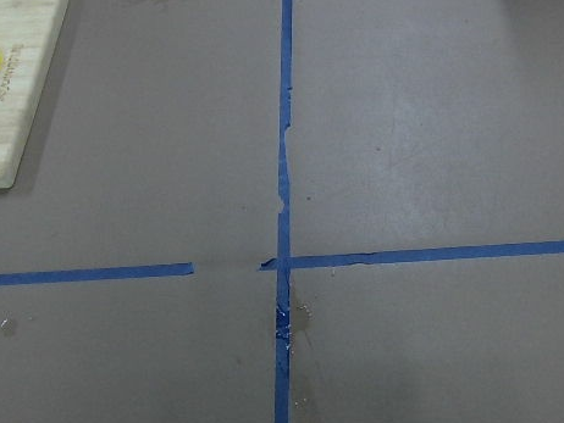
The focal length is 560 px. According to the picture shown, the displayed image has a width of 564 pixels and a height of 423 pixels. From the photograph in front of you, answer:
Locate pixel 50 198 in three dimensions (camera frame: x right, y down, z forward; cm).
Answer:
(-19.7, -1.1, 50.0)

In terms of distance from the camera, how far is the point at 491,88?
1.614 feet

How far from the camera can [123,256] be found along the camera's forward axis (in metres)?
0.46

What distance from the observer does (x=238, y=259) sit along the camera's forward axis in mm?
446

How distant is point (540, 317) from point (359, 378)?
13.7 cm

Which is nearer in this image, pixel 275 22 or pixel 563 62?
pixel 563 62

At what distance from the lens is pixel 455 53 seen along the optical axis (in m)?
0.52

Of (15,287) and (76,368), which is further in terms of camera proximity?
(15,287)

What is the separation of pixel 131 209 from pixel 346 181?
18.1 centimetres

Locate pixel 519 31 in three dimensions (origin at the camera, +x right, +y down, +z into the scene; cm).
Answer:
(22.2, -16.9, 51.9)

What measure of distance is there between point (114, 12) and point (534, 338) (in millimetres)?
505

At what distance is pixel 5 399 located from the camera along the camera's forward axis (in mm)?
419

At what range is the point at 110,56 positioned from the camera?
572mm

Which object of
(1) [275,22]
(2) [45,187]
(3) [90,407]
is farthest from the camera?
(1) [275,22]

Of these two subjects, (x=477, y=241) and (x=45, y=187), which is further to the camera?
(x=45, y=187)

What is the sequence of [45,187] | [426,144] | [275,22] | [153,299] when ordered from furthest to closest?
[275,22] > [45,187] > [426,144] > [153,299]

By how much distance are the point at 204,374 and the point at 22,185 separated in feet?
0.80

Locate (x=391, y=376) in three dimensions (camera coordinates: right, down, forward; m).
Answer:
(0.076, 0.115, 0.386)

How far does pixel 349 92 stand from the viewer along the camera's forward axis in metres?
0.51

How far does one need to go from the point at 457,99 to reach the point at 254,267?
23.2 cm

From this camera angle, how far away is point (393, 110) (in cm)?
49.5

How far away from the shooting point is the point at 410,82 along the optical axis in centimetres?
50.8

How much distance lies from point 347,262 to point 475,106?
185mm
